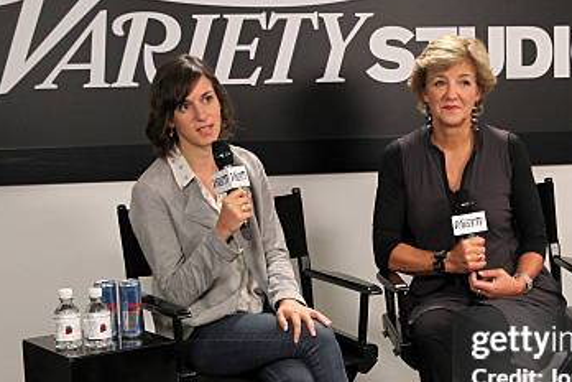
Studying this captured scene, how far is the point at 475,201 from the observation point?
12.4 ft

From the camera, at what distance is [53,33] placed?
13.2 ft

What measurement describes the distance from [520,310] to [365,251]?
0.75 m

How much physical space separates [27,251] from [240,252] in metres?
0.78

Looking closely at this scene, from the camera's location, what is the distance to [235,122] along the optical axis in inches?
152

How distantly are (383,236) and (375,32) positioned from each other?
2.50 ft

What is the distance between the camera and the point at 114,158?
406 centimetres

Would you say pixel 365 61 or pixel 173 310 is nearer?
pixel 173 310

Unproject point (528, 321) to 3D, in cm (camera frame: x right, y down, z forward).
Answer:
(68, 37, 364)

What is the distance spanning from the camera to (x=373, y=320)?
4316 millimetres

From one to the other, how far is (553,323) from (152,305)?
115 cm

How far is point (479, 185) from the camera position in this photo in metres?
3.81

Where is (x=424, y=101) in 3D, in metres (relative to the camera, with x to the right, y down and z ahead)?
(0.41, -0.27, 3.89)

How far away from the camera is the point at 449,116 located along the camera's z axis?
3778mm

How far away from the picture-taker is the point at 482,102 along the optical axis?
412 cm

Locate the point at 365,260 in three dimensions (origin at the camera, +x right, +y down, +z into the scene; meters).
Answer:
(0.26, 0.23, 4.27)

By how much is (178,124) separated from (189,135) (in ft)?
0.15

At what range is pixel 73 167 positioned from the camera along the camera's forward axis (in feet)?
13.2

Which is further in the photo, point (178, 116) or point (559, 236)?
point (559, 236)

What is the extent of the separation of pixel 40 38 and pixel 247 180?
0.90 m
